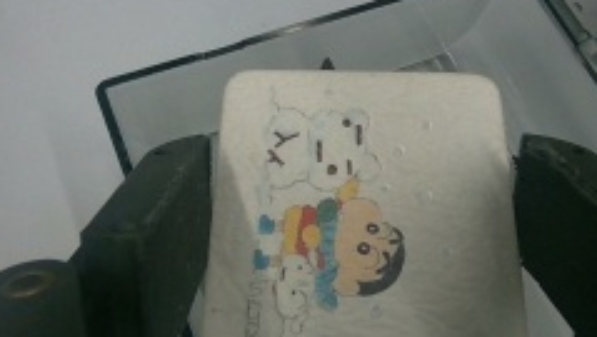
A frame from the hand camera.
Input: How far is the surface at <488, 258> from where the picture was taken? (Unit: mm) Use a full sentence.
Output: The z-distance from the camera to the surface at <488, 258> is 86 millimeters.
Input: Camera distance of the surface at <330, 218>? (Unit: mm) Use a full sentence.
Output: The distance from the camera to the surface at <330, 218> is 88 millimeters.
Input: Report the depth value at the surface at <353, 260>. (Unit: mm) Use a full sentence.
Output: The estimated depth of the surface at <353, 260> from the camera is 86 millimeters.
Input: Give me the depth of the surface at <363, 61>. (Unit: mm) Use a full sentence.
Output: Measured from the camera, the surface at <363, 61> is 167 millimeters away.
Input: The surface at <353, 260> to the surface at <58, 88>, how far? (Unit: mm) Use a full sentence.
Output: The distance separating the surface at <353, 260> and the surface at <58, 88> is roughly 124 millimeters.
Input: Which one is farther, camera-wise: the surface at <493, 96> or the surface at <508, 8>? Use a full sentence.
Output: Comparing how far the surface at <493, 96> and the surface at <508, 8> are from the camera, the farther is the surface at <508, 8>.
